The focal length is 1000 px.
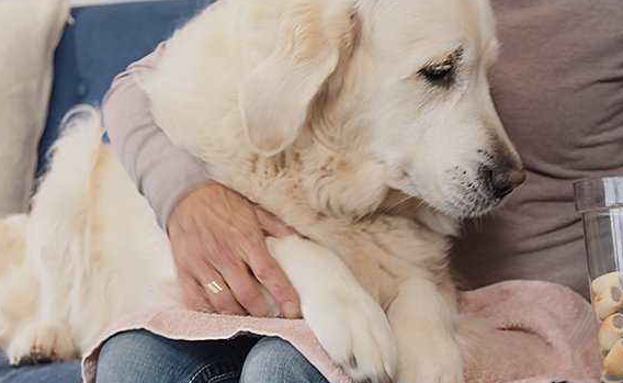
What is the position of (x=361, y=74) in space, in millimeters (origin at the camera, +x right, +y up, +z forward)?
(67, 158, 1339)

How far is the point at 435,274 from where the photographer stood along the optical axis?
1.47m

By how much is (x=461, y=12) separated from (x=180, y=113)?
42cm

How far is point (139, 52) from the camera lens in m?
2.41

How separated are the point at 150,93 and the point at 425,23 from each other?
451mm

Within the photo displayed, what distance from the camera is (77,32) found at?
250cm

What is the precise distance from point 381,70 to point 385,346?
391mm

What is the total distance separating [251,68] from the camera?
1.31 metres

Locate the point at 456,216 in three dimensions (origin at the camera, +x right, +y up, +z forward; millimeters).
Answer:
(203, -35, 1393)

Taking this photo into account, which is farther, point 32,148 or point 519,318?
point 32,148

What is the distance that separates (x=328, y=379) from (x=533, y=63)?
0.71 m

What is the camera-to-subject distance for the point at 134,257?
154 cm

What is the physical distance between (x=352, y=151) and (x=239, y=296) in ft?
0.83

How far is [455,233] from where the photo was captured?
4.94 ft

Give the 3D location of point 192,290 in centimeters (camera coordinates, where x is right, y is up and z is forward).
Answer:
(-16, -13, 136)

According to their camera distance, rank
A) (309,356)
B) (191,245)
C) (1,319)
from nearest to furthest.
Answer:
(309,356)
(191,245)
(1,319)

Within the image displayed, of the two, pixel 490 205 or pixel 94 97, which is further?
pixel 94 97

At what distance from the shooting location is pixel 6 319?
1867 millimetres

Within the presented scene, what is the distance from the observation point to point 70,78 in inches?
98.0

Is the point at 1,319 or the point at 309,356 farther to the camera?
the point at 1,319

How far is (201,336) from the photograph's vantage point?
3.99 ft

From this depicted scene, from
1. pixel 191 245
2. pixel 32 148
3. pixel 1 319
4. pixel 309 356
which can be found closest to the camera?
pixel 309 356

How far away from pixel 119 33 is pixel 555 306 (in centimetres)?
141
